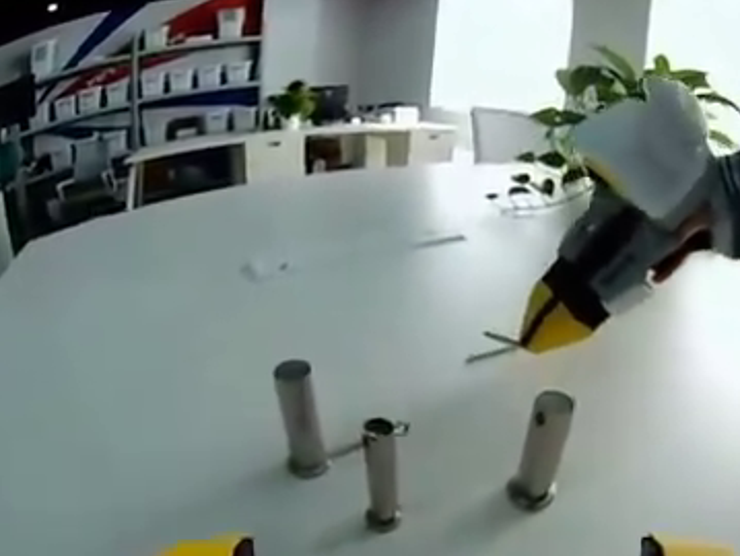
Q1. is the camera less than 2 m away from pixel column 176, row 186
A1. No

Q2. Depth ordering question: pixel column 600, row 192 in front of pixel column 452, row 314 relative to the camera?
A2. Yes

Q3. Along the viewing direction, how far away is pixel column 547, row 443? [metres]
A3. Approx. 0.181 m

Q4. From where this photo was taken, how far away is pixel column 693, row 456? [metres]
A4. Approx. 0.213 m

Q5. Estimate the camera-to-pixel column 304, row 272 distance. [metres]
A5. Approx. 0.500 m

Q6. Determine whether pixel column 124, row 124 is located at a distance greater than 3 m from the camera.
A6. Yes

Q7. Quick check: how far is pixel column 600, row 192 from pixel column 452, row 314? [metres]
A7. Approx. 0.180 m

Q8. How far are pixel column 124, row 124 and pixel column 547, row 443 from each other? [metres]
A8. Approx. 5.445 m

